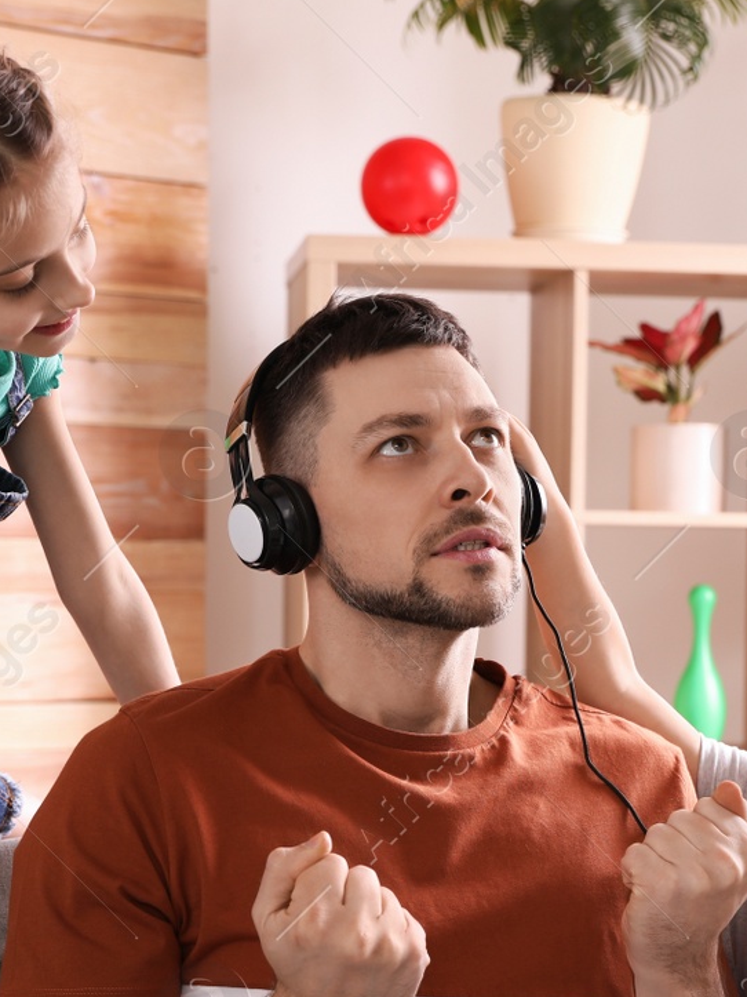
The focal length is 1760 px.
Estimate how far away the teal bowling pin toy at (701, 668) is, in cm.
279.1
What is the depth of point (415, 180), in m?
2.650
